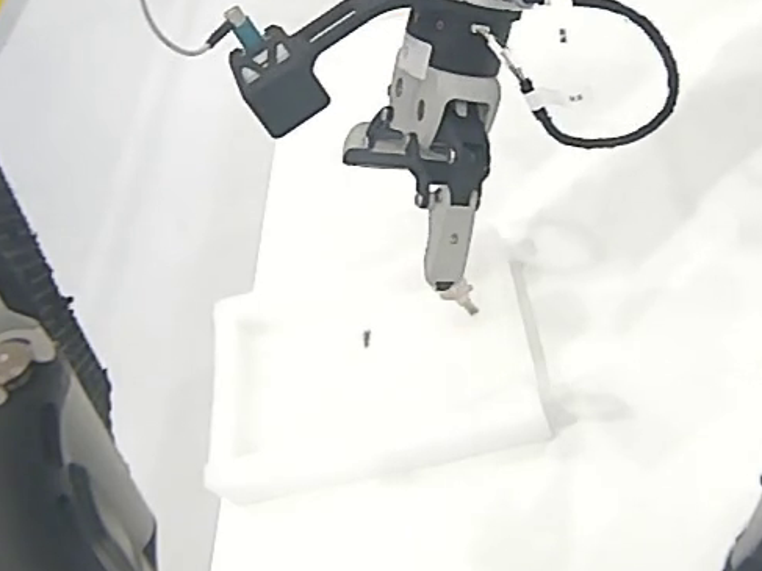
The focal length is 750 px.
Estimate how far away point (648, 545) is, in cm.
47.5
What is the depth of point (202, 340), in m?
1.48
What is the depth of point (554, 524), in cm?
50.0
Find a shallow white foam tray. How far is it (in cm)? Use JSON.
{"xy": [373, 384], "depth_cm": 58.8}
